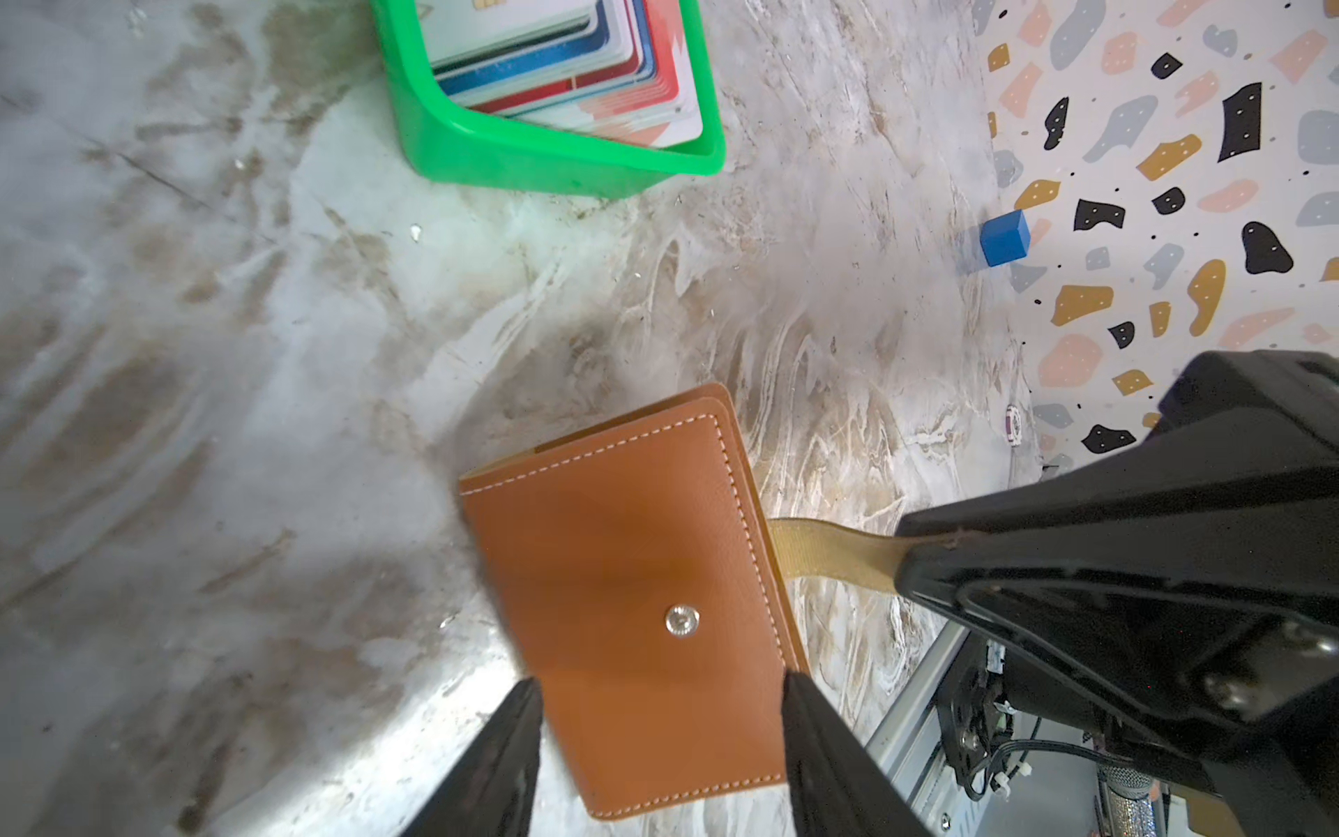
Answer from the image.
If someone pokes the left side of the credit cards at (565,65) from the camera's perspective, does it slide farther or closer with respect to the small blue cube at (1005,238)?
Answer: Closer.
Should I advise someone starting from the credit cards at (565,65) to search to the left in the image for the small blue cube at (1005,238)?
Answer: No.
